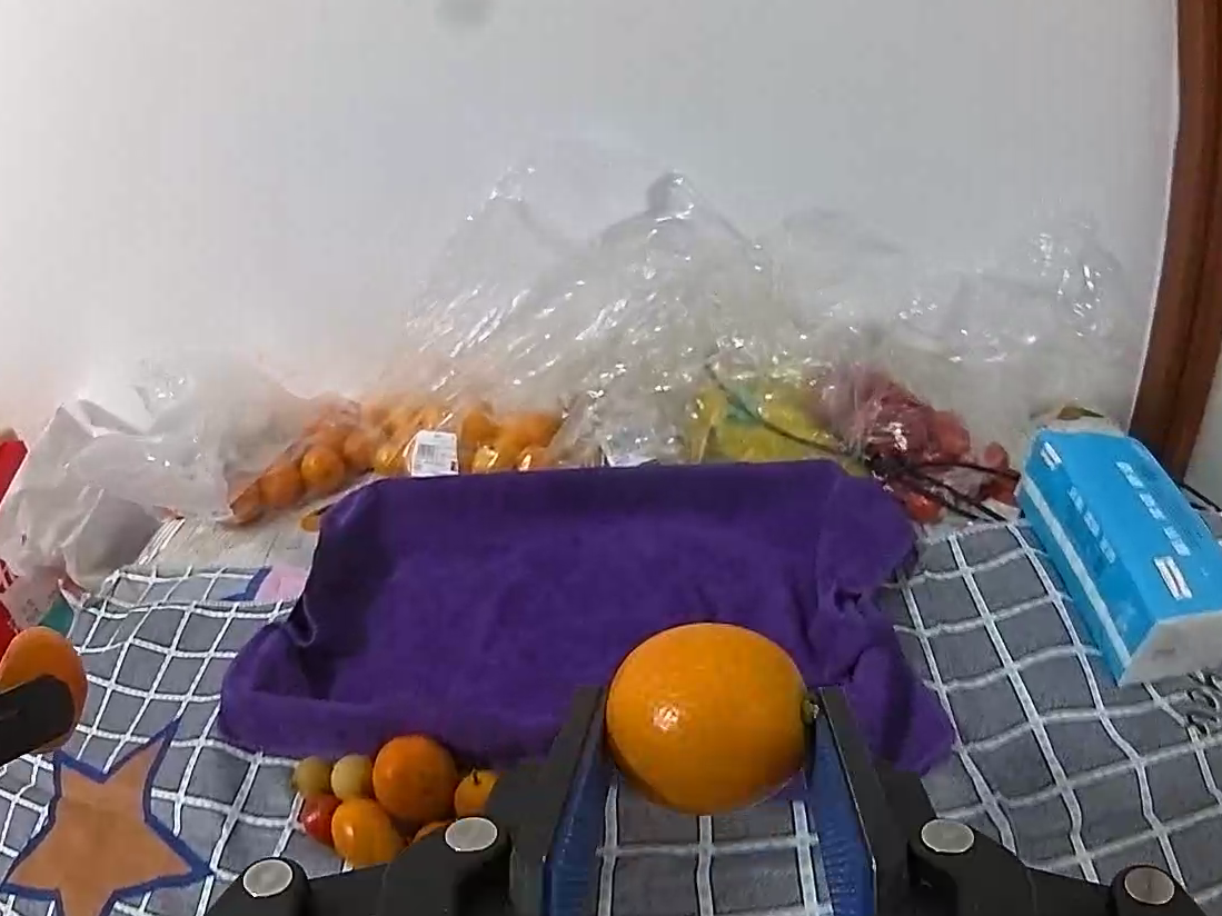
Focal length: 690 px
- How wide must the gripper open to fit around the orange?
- 3.2 cm
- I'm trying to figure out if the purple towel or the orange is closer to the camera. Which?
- The orange
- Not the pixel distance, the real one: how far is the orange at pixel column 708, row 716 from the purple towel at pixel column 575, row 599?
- 30.8 cm
